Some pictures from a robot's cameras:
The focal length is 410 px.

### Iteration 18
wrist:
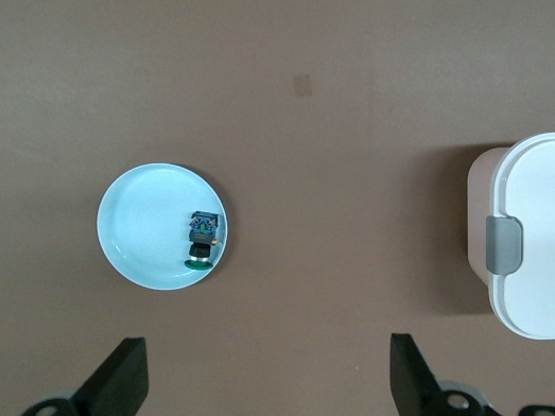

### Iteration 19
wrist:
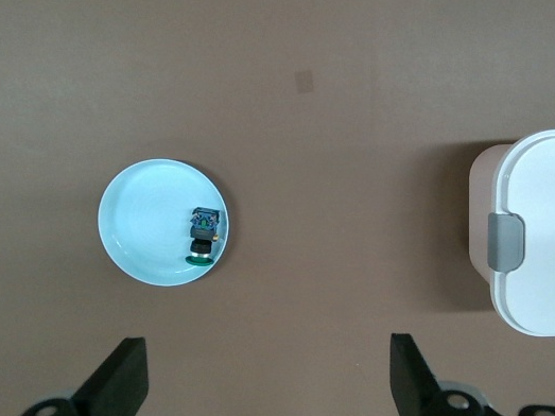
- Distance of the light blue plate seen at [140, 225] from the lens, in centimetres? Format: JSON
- {"value_cm": 60.0}
